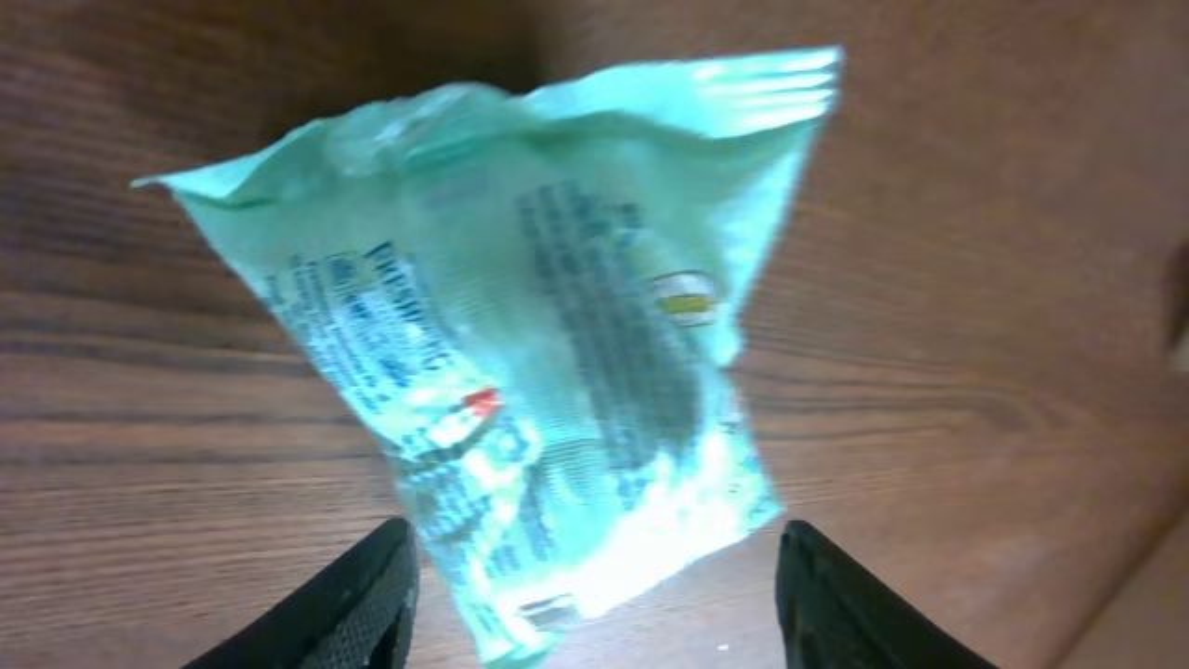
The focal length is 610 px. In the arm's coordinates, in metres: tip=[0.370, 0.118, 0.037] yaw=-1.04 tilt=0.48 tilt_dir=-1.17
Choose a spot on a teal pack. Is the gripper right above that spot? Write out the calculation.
Teal pack: at (496, 248)
Going straight down, the gripper lands at: (588, 554)
Gap right in the picture ≈ -0.007 m
Gap up in the picture ≈ 0.047 m
Picture right, in the arm's axes = (cos(yaw), sin(yaw)) = (cos(-1.04), sin(-1.04)) = (0.506, -0.862)
Picture up, in the arm's axes = (-sin(yaw), cos(yaw)) = (0.862, 0.506)
Move = gap right × picture right + gap up × picture up = -0.007 × (0.506, -0.862) + 0.047 × (0.862, 0.506) = (0.037, 0.030) m
Goal = tip + move = (0.370, 0.118) + (0.037, 0.030) = (0.407, 0.148) m
Length of the move = √(0.037² + 0.030²) = 0.048 m
Lined up (within 0.02 m)? 0.048 ≥ 0.02, so no
